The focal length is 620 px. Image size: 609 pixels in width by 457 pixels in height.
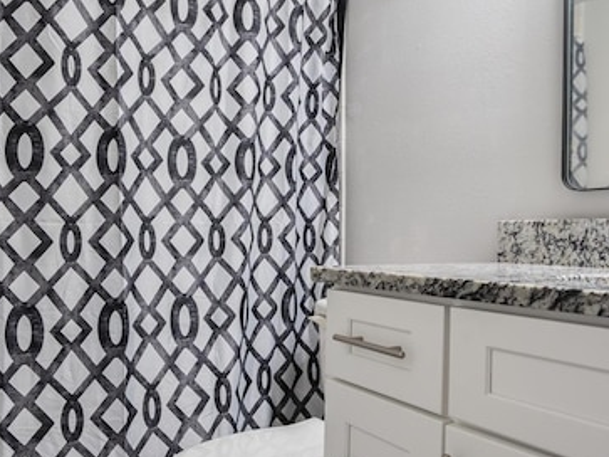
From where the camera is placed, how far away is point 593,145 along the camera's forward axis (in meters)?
1.36

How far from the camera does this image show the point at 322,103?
2.07m

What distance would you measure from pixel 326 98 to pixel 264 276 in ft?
2.07

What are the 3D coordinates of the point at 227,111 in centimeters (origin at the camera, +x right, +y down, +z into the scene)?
(-22, -34, 183)

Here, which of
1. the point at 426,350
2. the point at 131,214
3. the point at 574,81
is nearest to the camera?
the point at 426,350

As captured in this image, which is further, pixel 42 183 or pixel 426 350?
pixel 42 183

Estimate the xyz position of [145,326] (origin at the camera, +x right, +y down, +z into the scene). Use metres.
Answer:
(-0.43, 0.27, 1.68)

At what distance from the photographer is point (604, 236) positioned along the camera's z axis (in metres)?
1.27

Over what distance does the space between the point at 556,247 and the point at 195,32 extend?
114 cm

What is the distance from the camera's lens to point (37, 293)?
5.09 feet

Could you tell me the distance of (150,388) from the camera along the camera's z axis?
5.56 feet

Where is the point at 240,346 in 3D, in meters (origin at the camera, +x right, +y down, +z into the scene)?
(-0.19, 0.35, 1.84)

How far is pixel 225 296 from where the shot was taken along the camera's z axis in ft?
5.95

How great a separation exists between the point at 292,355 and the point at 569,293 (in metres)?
1.36

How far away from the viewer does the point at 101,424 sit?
162 centimetres

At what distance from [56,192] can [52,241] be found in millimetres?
123

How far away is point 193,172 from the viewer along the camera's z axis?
1770 millimetres

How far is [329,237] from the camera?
2054 millimetres

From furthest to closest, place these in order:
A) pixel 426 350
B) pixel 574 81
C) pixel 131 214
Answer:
1. pixel 131 214
2. pixel 574 81
3. pixel 426 350

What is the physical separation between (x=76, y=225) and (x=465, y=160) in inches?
40.5

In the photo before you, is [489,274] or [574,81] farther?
[574,81]

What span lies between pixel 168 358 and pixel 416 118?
986 mm

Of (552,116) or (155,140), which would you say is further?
(155,140)
